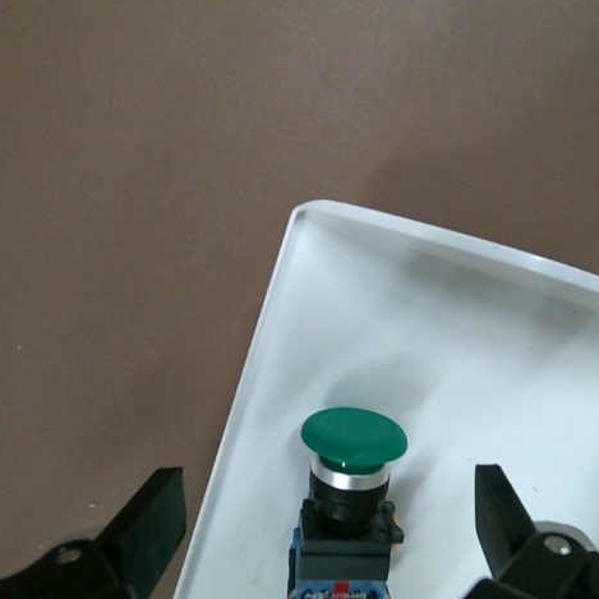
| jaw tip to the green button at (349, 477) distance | 7 millimeters |
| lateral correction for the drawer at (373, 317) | Right |
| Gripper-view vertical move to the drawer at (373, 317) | Up |
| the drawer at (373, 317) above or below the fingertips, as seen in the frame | Above |
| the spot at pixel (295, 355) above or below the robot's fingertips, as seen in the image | Above |
